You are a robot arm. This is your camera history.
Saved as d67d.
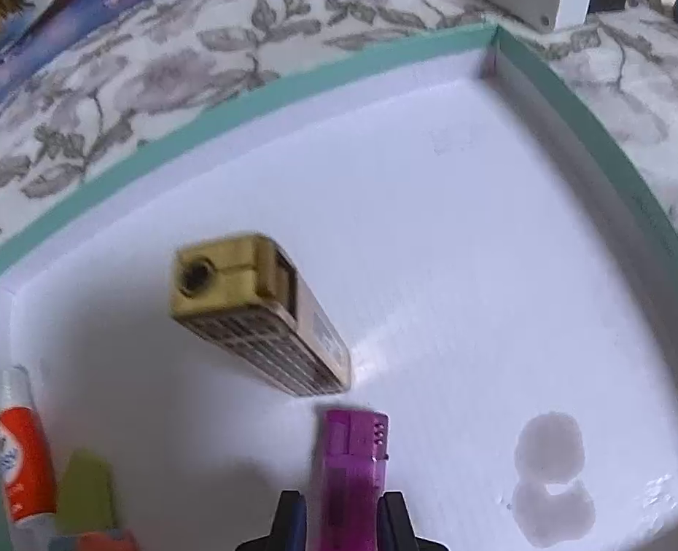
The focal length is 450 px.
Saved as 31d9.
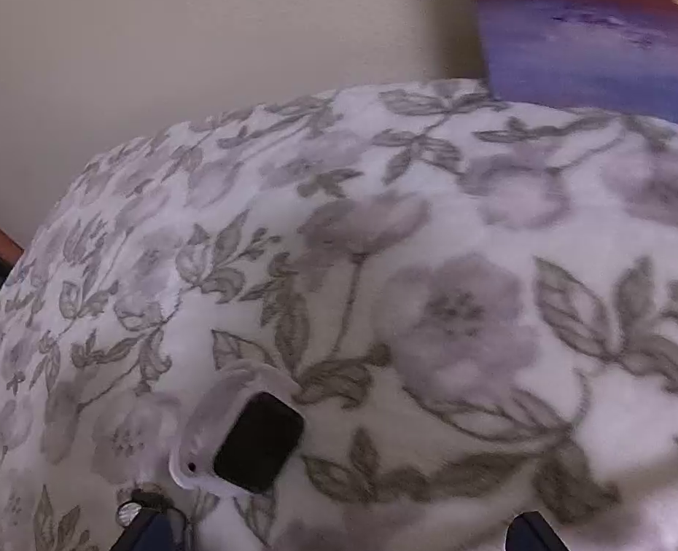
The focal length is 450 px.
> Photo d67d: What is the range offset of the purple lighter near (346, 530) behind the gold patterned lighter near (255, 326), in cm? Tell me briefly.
The purple lighter near (346, 530) is farther by 3.5 centimeters.
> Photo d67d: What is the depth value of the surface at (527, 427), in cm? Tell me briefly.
About 13.0 centimeters.
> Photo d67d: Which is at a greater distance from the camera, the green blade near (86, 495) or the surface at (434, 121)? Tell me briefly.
Farther: the surface at (434, 121)
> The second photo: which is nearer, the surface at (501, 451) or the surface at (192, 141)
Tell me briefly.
Should be the surface at (501, 451).
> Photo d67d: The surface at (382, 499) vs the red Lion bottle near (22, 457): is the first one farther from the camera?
no
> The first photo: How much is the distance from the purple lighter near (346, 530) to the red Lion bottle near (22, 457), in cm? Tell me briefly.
About 13.9 centimeters apart.
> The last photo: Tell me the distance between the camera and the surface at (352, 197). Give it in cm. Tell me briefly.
Approximately 24.4 centimeters.
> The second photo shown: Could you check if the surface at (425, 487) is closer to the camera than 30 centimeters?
yes
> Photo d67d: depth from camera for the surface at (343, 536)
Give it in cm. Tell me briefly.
Approximately 11.8 centimeters.
